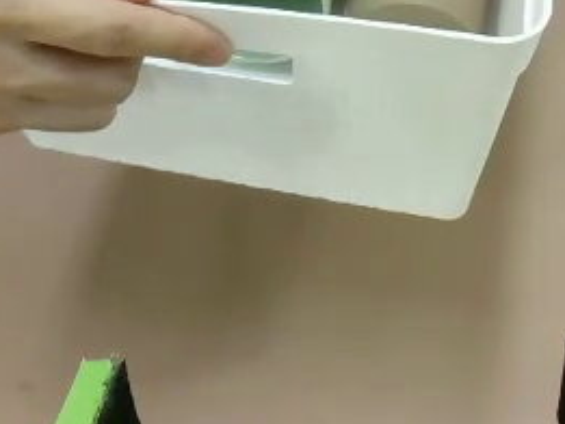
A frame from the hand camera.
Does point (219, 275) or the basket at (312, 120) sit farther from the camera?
I think point (219, 275).
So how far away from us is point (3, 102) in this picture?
It's about 0.255 m away.
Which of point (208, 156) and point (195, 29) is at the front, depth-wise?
Point (195, 29), by the look of it.
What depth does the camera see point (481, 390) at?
It's roughly 0.472 m from the lens.
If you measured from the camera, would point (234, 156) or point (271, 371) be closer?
Point (234, 156) is closest.
